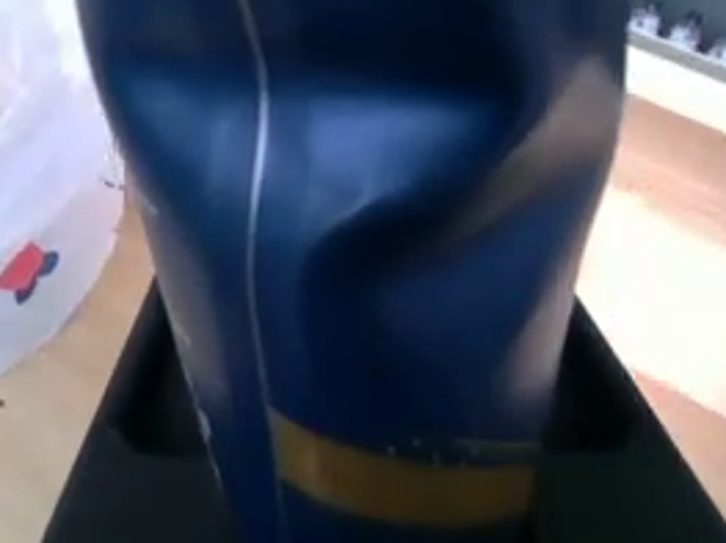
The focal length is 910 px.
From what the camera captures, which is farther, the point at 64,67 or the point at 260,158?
the point at 64,67

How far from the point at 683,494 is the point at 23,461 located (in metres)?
0.265

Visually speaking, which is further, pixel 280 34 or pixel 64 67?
pixel 64 67

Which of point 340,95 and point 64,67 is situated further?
point 64,67

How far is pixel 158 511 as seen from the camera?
0.074m

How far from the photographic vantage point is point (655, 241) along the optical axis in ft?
1.697

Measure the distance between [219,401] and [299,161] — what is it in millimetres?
21

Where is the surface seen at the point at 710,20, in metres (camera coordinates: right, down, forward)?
(0.655, -0.477, 1.745)

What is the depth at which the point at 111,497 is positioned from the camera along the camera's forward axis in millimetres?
75

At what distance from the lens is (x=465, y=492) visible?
0.214ft

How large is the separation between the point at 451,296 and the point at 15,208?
0.270 metres

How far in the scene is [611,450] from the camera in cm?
8.3

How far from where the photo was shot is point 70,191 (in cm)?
32.3

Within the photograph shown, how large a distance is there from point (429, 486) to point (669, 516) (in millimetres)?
25

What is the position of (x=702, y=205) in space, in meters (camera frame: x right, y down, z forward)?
(0.181, -0.036, 0.501)

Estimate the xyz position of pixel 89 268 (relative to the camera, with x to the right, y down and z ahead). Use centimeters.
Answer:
(-11.3, -0.1, 36.6)

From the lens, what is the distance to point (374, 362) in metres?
0.057

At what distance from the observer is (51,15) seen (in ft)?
1.215

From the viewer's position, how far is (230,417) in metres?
0.063
